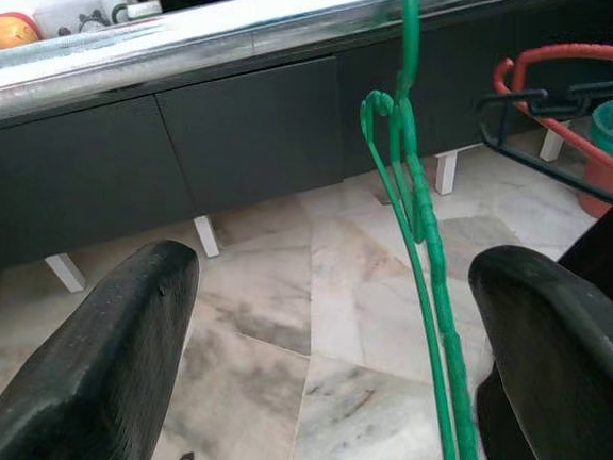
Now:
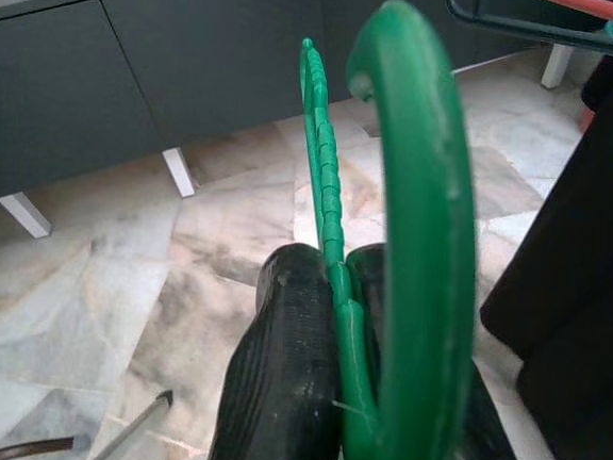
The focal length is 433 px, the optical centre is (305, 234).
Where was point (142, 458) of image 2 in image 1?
out of view
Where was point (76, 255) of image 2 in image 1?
hidden
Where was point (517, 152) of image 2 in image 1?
[519, 222]
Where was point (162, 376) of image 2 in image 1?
[186, 429]
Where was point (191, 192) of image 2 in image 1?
[216, 253]
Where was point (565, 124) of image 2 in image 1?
[563, 196]
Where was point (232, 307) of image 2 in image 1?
[253, 363]
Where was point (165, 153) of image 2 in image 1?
[196, 220]
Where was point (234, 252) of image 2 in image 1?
[255, 311]
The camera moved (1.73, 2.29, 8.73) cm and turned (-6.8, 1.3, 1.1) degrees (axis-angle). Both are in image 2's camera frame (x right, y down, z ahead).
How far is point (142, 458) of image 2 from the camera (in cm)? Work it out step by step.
In image 1: out of view, so can't triangulate
Depth ~ 72.7 cm
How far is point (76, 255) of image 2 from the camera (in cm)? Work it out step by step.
In image 1: hidden, so can't triangulate
Depth ~ 104.4 cm
